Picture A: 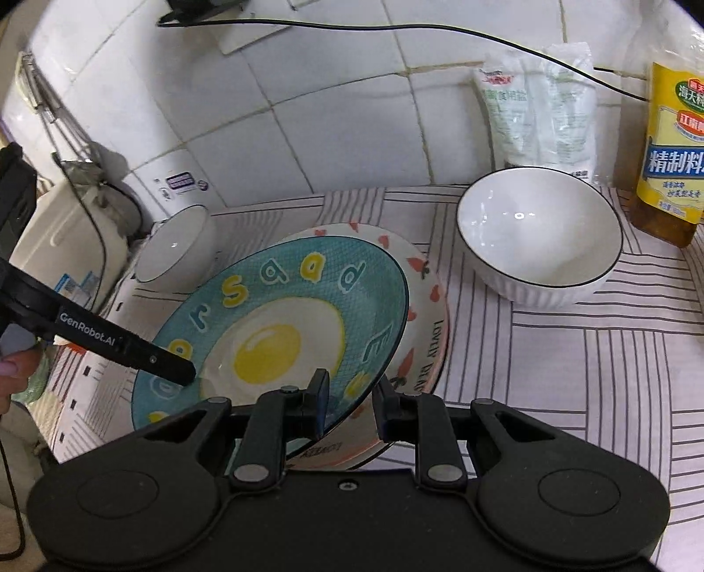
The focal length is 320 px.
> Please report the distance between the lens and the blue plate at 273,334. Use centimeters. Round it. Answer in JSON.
{"estimate_cm": 22}
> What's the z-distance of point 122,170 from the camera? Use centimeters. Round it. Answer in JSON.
{"estimate_cm": 43}
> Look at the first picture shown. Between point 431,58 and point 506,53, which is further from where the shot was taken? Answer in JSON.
{"estimate": "point 431,58"}
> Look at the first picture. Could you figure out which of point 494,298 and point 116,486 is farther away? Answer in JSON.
{"estimate": "point 494,298"}
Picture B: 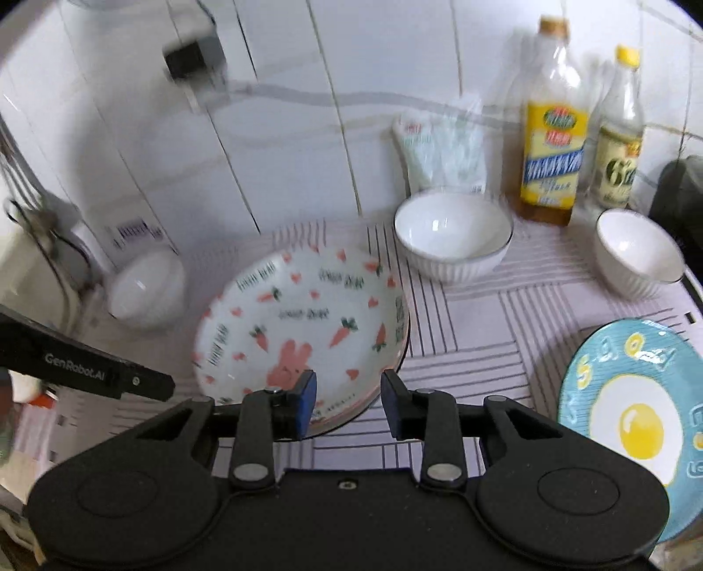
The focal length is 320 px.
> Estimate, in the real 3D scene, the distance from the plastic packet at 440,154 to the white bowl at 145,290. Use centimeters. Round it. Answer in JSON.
{"estimate_cm": 42}
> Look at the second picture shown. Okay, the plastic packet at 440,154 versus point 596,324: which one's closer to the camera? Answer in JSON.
{"estimate": "point 596,324"}
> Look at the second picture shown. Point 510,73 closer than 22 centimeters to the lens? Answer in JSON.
{"estimate": false}
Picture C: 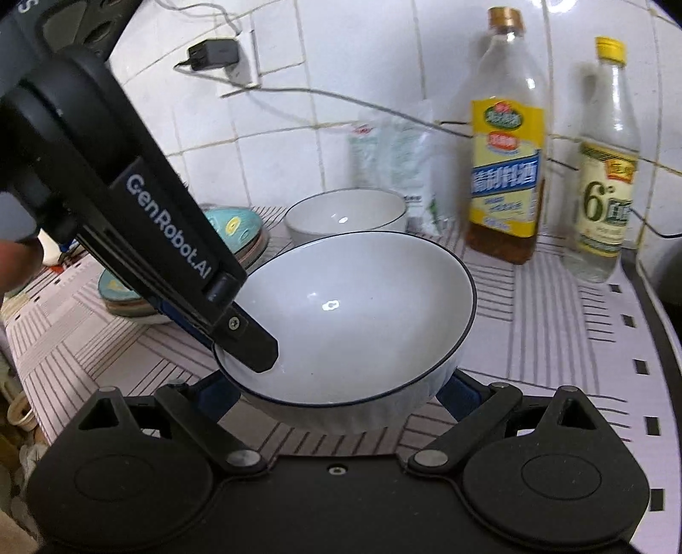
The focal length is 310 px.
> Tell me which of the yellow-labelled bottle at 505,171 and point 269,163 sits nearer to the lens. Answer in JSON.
{"estimate": "yellow-labelled bottle at 505,171"}
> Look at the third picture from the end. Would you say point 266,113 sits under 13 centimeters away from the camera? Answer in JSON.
{"estimate": false}
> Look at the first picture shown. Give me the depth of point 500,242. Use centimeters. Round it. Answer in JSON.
{"estimate_cm": 23}
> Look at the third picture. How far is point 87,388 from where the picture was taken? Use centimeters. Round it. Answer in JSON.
{"estimate_cm": 21}
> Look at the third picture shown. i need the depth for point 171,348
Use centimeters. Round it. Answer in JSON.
{"estimate_cm": 25}
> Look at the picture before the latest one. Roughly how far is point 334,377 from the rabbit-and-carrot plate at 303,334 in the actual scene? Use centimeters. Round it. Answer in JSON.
{"estimate_cm": 6}
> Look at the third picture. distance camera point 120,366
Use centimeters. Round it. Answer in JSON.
{"estimate_cm": 24}
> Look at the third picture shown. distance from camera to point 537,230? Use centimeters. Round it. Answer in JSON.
{"estimate_cm": 28}
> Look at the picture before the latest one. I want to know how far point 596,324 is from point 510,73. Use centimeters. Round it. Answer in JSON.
{"estimate_cm": 31}
